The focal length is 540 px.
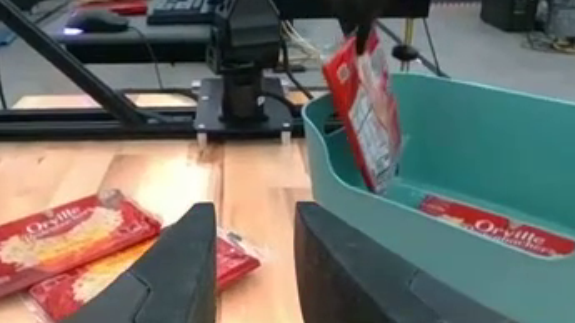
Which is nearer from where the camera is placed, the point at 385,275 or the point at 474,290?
the point at 385,275

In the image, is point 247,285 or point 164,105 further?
point 164,105

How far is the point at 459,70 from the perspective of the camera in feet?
11.93

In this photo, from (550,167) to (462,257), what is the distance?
0.15 meters

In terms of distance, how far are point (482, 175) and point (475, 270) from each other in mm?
157

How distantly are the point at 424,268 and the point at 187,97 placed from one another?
1.678 feet

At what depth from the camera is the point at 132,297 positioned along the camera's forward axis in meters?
0.07

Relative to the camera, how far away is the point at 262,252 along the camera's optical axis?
1.609 ft

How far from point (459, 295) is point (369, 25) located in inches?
15.41

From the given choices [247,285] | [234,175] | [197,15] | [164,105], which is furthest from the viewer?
[197,15]

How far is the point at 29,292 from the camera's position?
0.42 m

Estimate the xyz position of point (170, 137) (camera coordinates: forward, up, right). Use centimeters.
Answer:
(70.1, 3.2, -15.7)

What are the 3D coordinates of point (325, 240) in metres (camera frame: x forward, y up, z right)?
(0.090, -0.013, 0.006)

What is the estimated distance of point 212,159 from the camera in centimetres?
65.2

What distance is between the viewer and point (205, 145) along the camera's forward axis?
68.4 cm

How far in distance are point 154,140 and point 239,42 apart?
17.7 centimetres

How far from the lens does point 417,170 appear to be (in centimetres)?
58.1

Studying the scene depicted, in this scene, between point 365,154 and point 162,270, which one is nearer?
point 162,270

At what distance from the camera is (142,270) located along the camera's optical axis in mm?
73

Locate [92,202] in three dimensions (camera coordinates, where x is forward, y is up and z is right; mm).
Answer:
(522, -41, -197)

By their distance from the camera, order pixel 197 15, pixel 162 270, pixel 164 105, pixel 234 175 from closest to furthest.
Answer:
pixel 162 270 < pixel 234 175 < pixel 164 105 < pixel 197 15

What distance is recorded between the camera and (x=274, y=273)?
0.46m

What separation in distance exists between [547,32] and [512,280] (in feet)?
14.87
